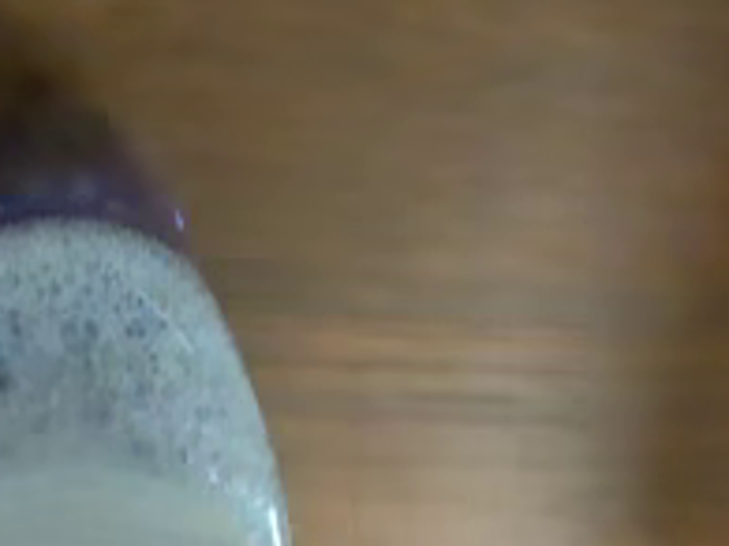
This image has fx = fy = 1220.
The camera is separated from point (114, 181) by 22.5cm.
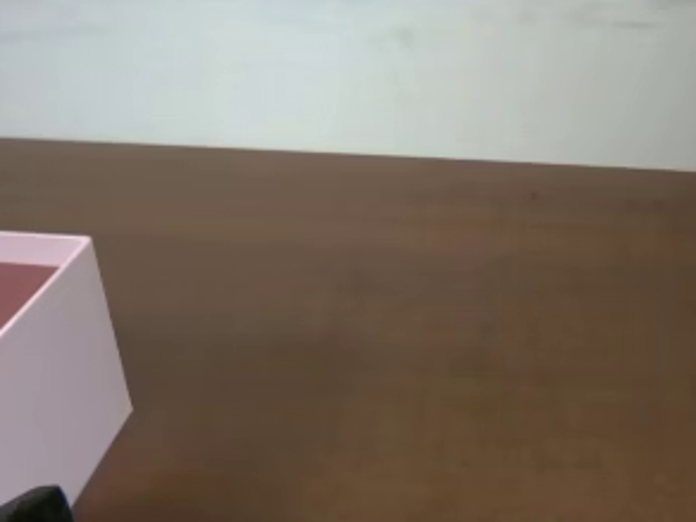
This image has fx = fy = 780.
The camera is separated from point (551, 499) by 31.6cm.
